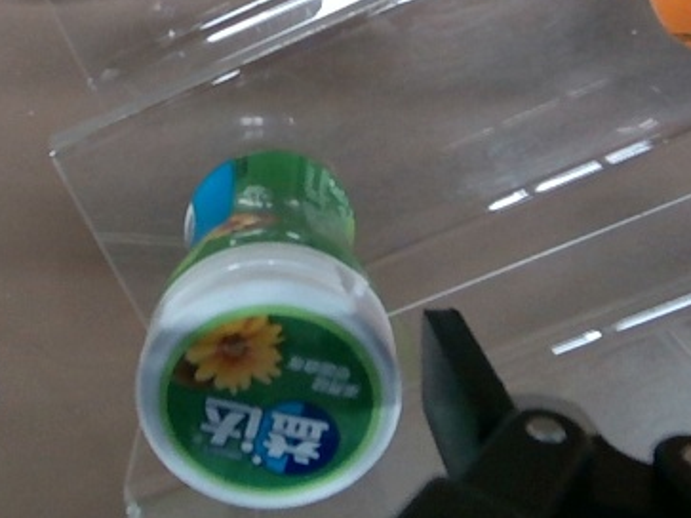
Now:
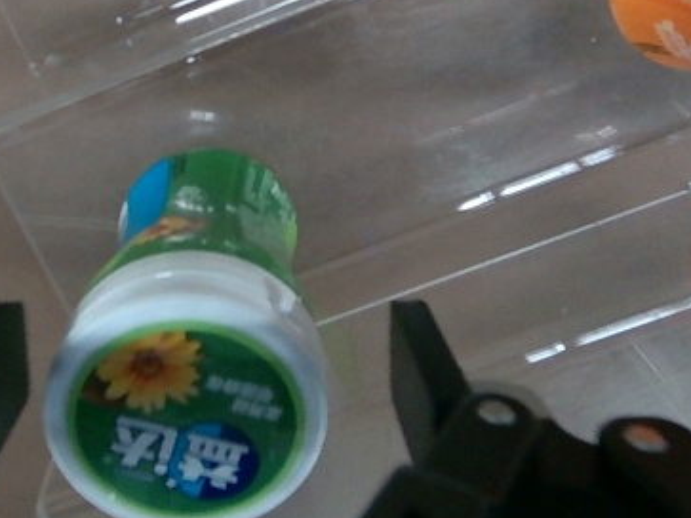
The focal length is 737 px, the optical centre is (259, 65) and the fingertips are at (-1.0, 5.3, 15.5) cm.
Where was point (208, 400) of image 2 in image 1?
[290, 380]
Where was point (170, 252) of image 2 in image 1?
[243, 245]
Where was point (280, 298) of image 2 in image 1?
[352, 282]
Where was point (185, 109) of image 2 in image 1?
[240, 115]
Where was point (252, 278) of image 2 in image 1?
[324, 266]
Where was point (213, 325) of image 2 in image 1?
[292, 309]
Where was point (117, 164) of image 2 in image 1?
[179, 170]
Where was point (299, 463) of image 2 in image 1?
[376, 439]
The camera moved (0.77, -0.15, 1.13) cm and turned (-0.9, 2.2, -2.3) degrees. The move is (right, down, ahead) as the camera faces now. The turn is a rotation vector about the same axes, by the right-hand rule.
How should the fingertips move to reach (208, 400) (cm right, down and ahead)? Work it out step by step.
In image 1: (290, 380)
Lens distortion: small
Without the rotation = (290, 380) rotated by (0.9, -2.2, 2.3) degrees = (249, 367)
Shift in x = 249 - 208 = 41 px
Pixels from centre = 249 - 259 = -10 px
Depth = (focal length * move right - pixels from centre * move ahead) / shift = (737 * 0.77 - (-10) * 1.13) / 41 = (567.49 - (-11.3)) / 41 = 578.79 / 41 = 14.1 cm
Right of the camera = (x - centre x) * depth / focal length = (208 - 259) * 14.1 / 737 = -1.0 cm
Down from the camera = (y - centre y) * depth / focal length = (400 - 65) * 14.1 / 737 = 6.4 cm
From the fingertips = (right, down, depth) - fingertips = (-1.0, 6.4, 14.1) - (-1.0, 5.3, 15.5) = (0.0, 1.1, -1.4) cm
Is that point where the fingertips would close? yes
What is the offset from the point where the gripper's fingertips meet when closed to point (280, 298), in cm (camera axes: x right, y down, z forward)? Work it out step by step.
In image 1: (352, 282)
Lens distortion: small
Without the rotation = (352, 282) rotated by (0.9, -2.2, 2.3) degrees = (315, 272)
Shift in x = 315 - 280 = 35 px
Pixels from centre = 315 - 259 = 56 px
Depth = (focal length * move right - pixels from centre * move ahead) / shift = (737 * 0.77 - 56 * 1.13) / 35 = (567.49 - 63.28) / 35 = 504.21 / 35 = 14.4 cm
Right of the camera = (x - centre x) * depth / focal length = (280 - 259) * 14.4 / 737 = 0.4 cm
Down from the camera = (y - centre y) * depth / focal length = (298 - 65) * 14.4 / 737 = 4.6 cm
From the fingertips = (right, down, depth) - fingertips = (0.4, 4.6, 14.4) - (-1.0, 5.3, 15.5) = (1.4, -0.7, -1.1) cm
Is that point where the fingertips would close? yes
